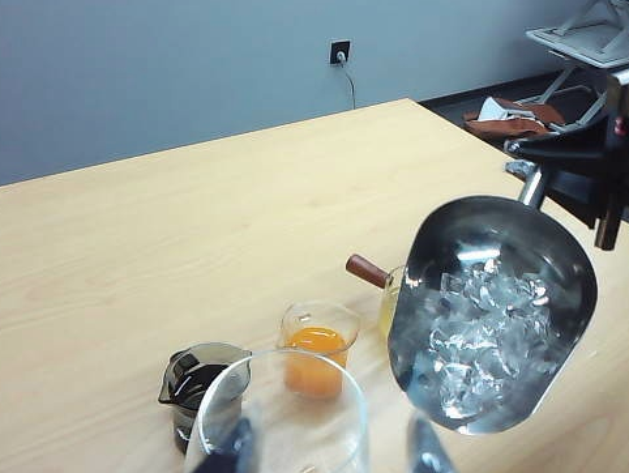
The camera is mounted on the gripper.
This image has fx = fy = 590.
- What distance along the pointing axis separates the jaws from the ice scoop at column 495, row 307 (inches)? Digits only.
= 9.2
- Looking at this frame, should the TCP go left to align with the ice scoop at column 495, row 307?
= no
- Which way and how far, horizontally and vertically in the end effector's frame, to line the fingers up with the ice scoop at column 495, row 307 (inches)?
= right by 2.9 / down by 6.3
